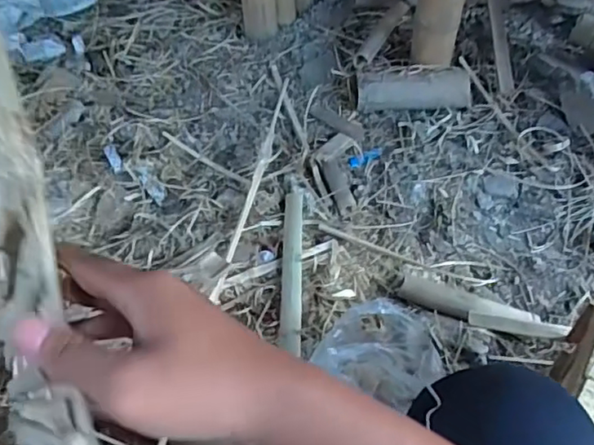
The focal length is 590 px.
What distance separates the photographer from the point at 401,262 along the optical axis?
1051 millimetres

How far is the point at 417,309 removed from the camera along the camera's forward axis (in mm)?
998

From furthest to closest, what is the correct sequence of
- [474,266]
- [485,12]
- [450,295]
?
[485,12]
[474,266]
[450,295]

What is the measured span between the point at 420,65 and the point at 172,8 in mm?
704

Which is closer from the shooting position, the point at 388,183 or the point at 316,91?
the point at 388,183

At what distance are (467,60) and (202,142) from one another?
2.167 ft

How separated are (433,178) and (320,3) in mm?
681

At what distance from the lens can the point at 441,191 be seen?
46.22 inches

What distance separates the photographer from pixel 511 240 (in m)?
1.12

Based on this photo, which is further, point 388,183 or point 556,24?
point 556,24

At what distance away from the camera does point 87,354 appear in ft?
0.89

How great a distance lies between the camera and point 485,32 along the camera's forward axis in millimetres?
1478

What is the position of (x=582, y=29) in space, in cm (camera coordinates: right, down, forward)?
(70.5, -47.6, 141.1)

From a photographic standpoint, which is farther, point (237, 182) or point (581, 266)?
point (237, 182)

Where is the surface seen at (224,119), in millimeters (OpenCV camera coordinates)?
(-163, -234, 1338)

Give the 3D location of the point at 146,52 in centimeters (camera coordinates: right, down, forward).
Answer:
(-37.6, -42.5, 148.9)

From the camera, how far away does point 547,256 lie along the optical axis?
42.80 inches

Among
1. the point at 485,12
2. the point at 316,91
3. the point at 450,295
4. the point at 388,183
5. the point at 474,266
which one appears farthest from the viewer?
the point at 485,12

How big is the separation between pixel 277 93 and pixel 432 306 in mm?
649

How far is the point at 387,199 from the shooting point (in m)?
1.16

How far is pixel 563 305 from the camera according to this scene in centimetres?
101.7

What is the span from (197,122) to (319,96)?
11.09 inches

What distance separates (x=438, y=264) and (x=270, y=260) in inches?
12.12
